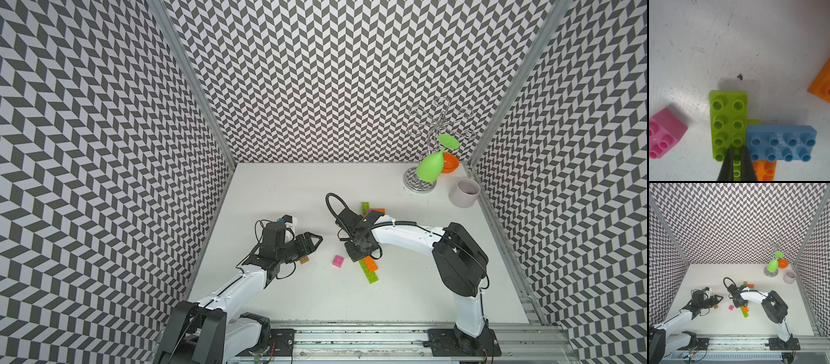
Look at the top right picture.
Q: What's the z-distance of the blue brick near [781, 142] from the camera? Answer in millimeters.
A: The depth is 89 mm.
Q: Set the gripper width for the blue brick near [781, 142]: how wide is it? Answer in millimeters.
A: Close to 31 mm.
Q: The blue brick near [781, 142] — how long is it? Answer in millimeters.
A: My estimate is 61 mm.
